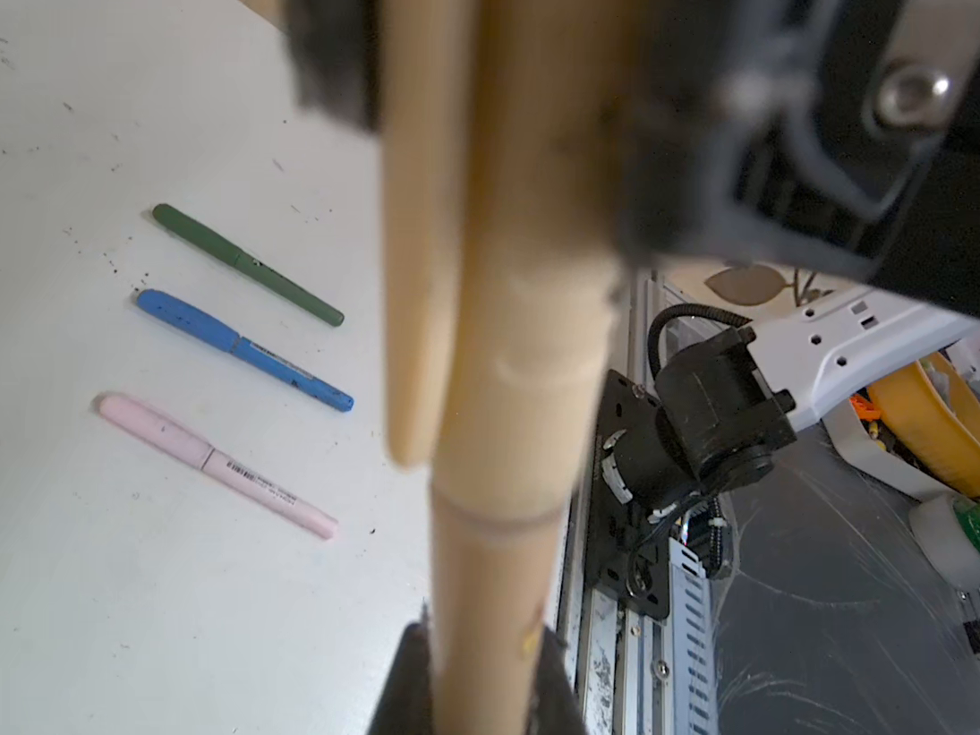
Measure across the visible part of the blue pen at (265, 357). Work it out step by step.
True size ≈ 14.0 cm
Endpoints: (139, 294), (353, 402)
Size in the image = √((353 − 139)² + (402 − 294)²) = 240 px
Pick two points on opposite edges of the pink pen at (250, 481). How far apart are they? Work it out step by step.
True size ≈ 14.1 cm
Endpoints: (99, 397), (336, 530)
Size in the image = √((336 − 99)² + (530 − 397)²) = 272 px
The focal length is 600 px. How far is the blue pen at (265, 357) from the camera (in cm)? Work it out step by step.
Depth = focal length × true size ÷ size in the image = 600 × 14.0 ÷ 240 = 35.0 cm
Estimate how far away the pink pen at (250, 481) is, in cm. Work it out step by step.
Depth = focal length × true size ÷ size in the image = 600 × 14.1 ÷ 272 = 31.1 cm
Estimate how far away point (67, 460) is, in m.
0.292
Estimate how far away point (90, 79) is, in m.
0.434
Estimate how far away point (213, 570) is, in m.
0.299
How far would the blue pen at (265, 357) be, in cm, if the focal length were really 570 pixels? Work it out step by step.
Depth = focal length × true size ÷ size in the image = 570 × 14.0 ÷ 240 = 33.2 cm
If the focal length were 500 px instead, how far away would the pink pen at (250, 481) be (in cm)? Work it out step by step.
Depth = focal length × true size ÷ size in the image = 500 × 14.1 ÷ 272 = 25.9 cm
